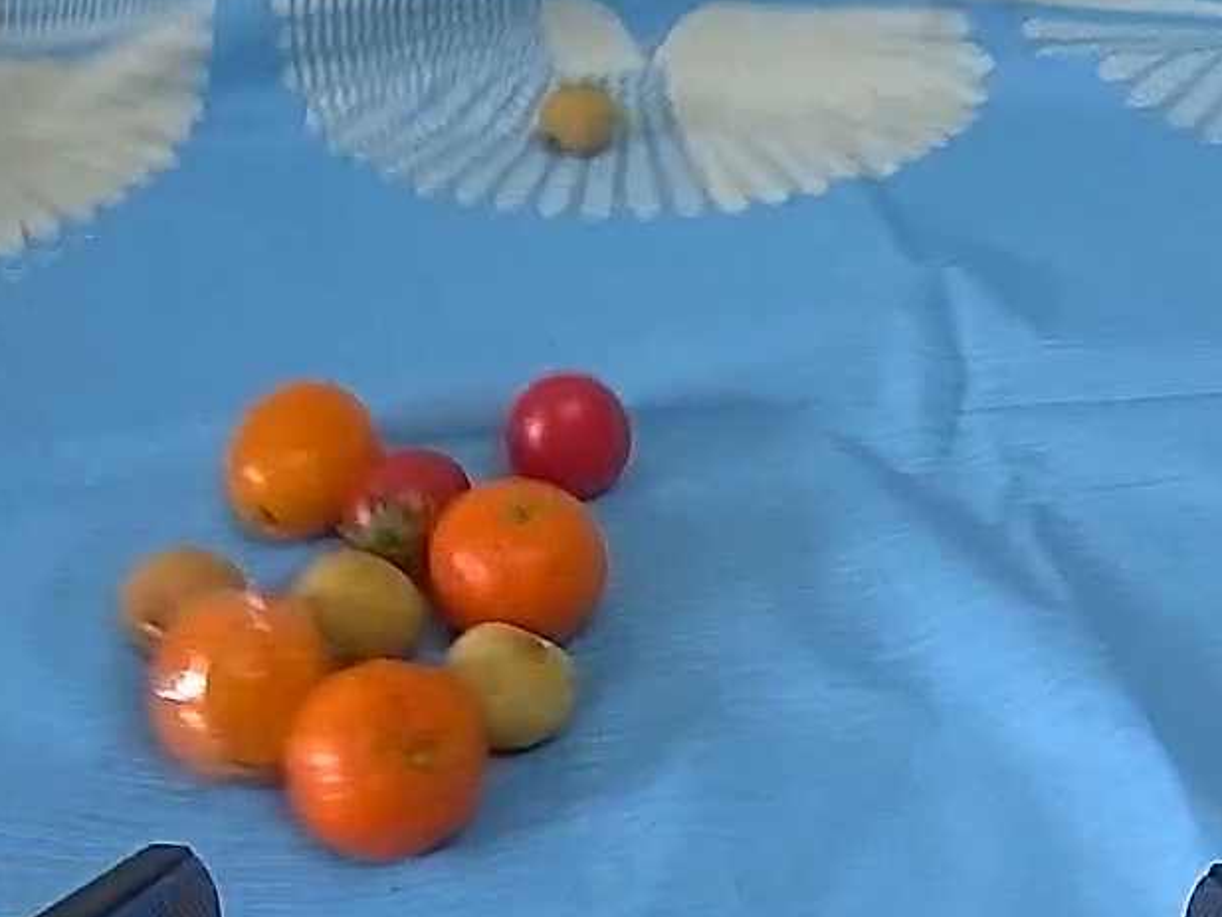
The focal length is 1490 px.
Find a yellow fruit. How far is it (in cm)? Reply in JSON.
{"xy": [525, 678], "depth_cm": 28.8}
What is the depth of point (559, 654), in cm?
29.6
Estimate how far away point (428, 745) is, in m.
0.266
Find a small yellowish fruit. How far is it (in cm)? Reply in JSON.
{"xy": [175, 579], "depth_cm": 30.9}
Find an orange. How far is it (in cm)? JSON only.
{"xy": [383, 767], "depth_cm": 26.2}
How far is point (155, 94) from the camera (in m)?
0.506
